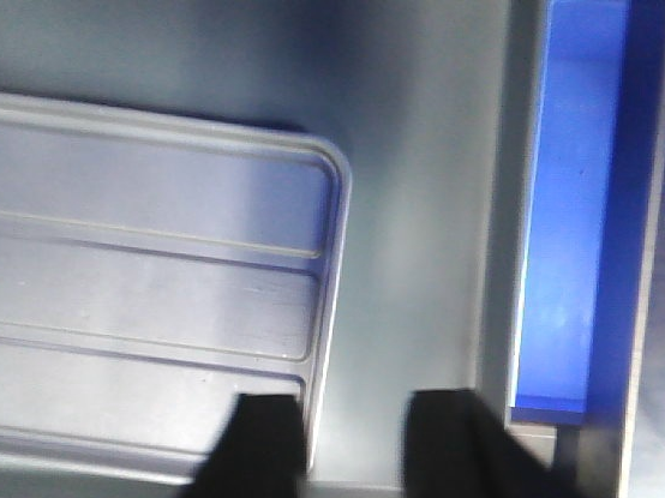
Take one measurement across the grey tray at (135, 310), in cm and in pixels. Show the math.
True size ≈ 13.4 cm
Endpoints: (116, 465), (160, 116)
Apparent size = sqrt((160 - 116)^2 + (465 - 116)^2) = 352 px
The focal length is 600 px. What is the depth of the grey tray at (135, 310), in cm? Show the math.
Distance from the camera = focal length * true size / apparent size = 600 * 13.4 / 352 = 22.8 cm
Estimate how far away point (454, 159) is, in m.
0.234
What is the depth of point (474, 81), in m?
0.238
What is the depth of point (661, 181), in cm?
22.3
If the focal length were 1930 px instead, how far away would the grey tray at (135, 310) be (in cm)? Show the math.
Distance from the camera = focal length * true size / apparent size = 1930 * 13.4 / 352 = 73.5 cm
